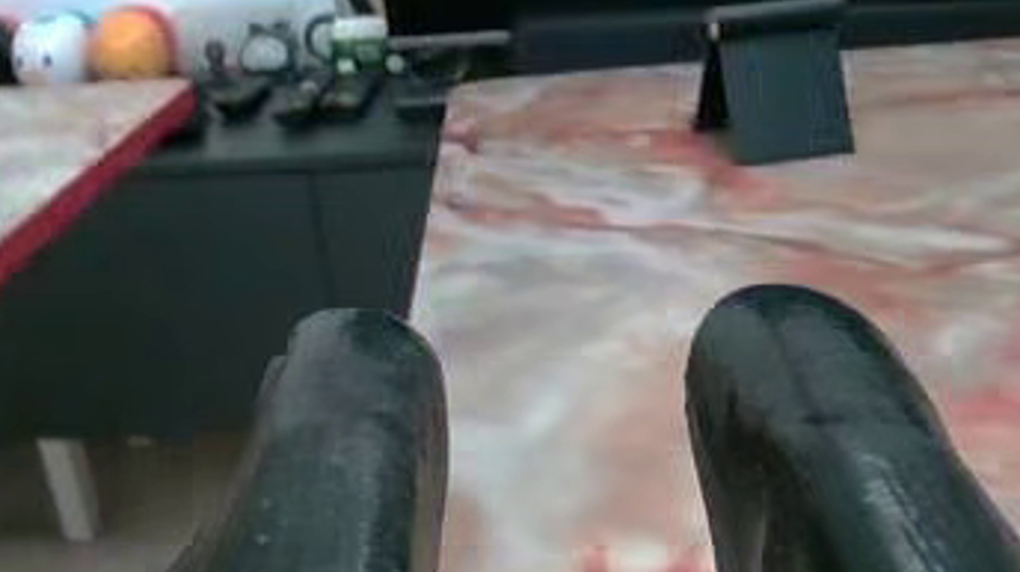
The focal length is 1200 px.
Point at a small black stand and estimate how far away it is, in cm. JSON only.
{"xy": [769, 63], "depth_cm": 63.2}
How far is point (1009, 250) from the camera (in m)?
0.499
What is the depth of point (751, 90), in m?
0.631
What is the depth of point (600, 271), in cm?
51.9
